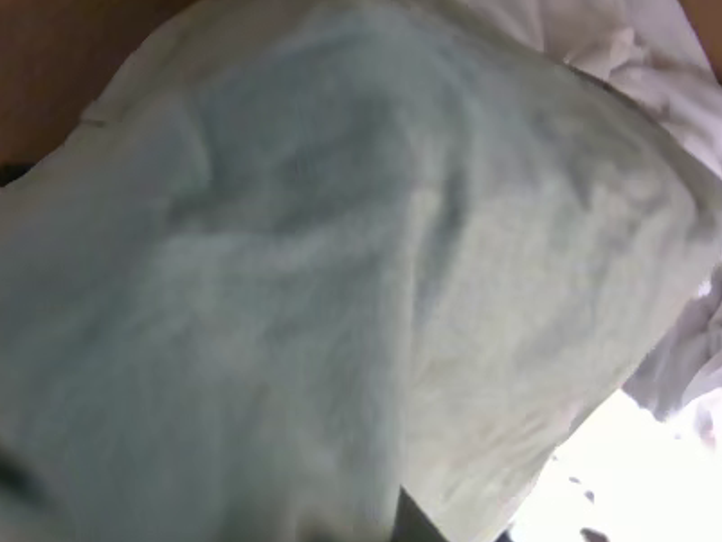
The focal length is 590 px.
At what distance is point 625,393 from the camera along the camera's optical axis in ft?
1.217

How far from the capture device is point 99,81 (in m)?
0.312

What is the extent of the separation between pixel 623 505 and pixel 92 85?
0.393 metres

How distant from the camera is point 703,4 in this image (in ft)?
1.118

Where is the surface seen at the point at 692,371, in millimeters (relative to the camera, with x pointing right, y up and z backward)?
(194, -60, -369)

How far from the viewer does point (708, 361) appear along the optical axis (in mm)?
369

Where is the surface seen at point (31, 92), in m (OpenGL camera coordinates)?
(-0.182, 0.099, -0.302)

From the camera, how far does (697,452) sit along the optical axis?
0.373 meters

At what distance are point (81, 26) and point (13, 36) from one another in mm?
37

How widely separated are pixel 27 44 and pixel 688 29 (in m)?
0.373

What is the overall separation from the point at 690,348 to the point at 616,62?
0.580 ft

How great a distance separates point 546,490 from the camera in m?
0.361

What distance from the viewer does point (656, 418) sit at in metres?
0.369

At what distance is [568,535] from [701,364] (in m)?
0.131

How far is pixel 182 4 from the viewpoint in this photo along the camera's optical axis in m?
0.326

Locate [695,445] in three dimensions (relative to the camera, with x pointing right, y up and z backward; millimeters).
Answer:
(198, -104, -372)

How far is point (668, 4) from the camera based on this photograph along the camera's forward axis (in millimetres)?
349

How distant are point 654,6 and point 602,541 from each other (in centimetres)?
32.1
